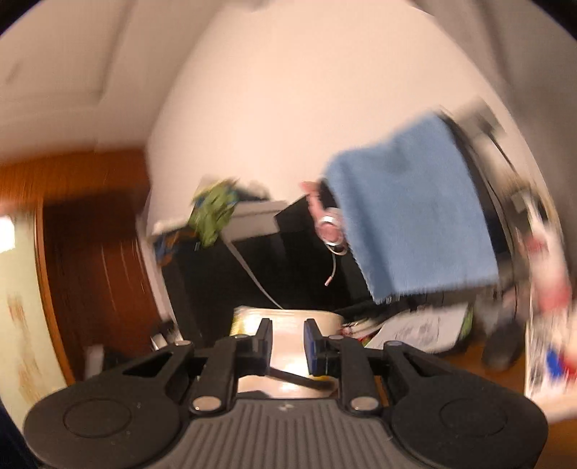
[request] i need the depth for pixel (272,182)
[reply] approx. 105 centimetres
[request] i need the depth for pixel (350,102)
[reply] approx. 73 centimetres
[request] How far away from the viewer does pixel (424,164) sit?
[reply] approx. 50 centimetres
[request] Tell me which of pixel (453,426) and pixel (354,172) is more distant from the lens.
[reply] pixel (354,172)
